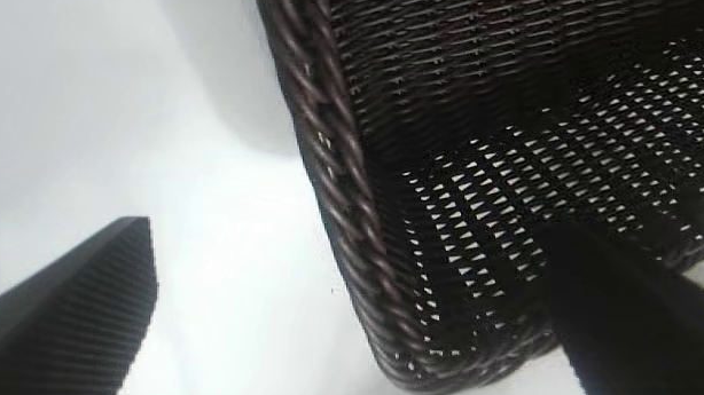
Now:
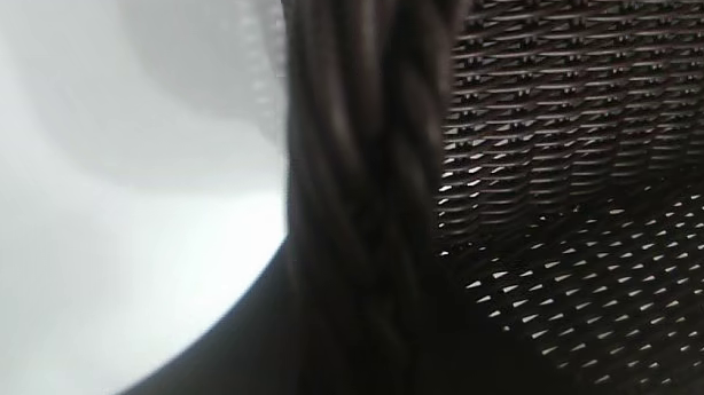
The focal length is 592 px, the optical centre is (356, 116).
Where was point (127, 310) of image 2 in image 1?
[168, 162]
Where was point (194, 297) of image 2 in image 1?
[229, 164]
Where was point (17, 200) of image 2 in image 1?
[101, 26]
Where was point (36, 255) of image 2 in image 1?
[102, 85]
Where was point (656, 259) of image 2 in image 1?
[655, 182]
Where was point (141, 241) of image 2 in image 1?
[198, 96]
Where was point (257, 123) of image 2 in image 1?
hidden
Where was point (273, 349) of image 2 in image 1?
on the gripper
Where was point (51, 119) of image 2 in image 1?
out of view
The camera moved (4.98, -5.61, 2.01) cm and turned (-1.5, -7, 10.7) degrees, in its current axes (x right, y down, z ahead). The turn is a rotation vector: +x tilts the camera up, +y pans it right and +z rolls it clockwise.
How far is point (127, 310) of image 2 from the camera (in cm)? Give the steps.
Match in image 1: (168, 162)
Lens distortion: small
With the camera's turn undone = (168, 162) rotated by (1.5, 7, -10.7) degrees = (255, 172)
Shift in y = 172 − 310 = -138 px
Pixels from centre = 172 − 116 = 56 px
Depth = (focal length × move down − pixels from centre × move ahead) ÷ shift = (592 × (-5.61) − 56 × 2.01) ÷ (-138) = (-3321.12 − 112.56) ÷ (-138) = -3433.68 ÷ (-138) = 24.9 cm
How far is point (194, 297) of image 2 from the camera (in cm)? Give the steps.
Match in image 1: (229, 164)
Lens distortion: small
With the camera's turn undone = (229, 164) rotated by (1.5, 7, -10.7) degrees = (312, 163)
Shift in y = 163 − 297 = -134 px
Pixels from centre = 163 − 116 = 47 px
Depth = (focal length × move down − pixels from centre × move ahead) ÷ shift = (592 × (-5.61) − 47 × 2.01) ÷ (-134) = (-3321.12 − 94.47) ÷ (-134) = -3415.59 ÷ (-134) = 25.5 cm
